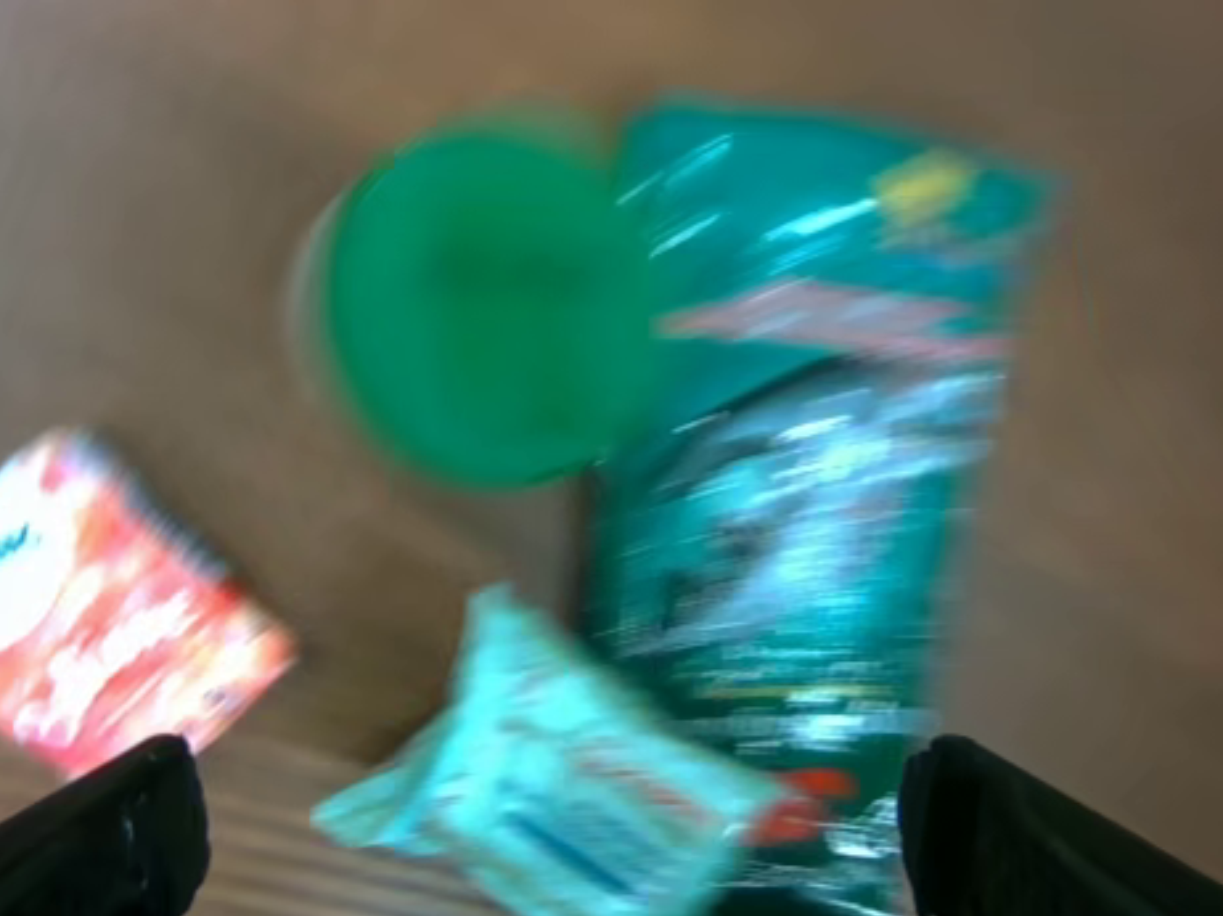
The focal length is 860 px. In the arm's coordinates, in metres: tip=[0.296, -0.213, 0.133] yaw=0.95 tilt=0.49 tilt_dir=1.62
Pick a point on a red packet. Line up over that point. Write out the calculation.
Red packet: pixel (62, 610)
Going straight down, the gripper lands at: (345, 520)
Error right in the picture ≈ -0.065 m
Error up in the picture ≈ -0.009 m
Picture right, in the arm's axes = (cos(yaw), sin(yaw)) = (cos(0.95), sin(0.95)) = (0.582, 0.813)
Picture up, in the arm's axes = (-sin(yaw), cos(yaw)) = (-0.813, 0.582)
Move = error right × picture right + error up × picture up = -0.065 × (0.582, 0.813) + (-0.009) × (-0.813, 0.582) = (-0.031, -0.058) m
Goal = tip + move = (0.296, -0.213) + (-0.031, -0.058) = (0.265, -0.271) m
Length of the move = √((-0.031)² + (-0.058)²) = 0.066 m
Lined up to begin with (within 0.02 m)? 0.066 ≥ 0.02, so no
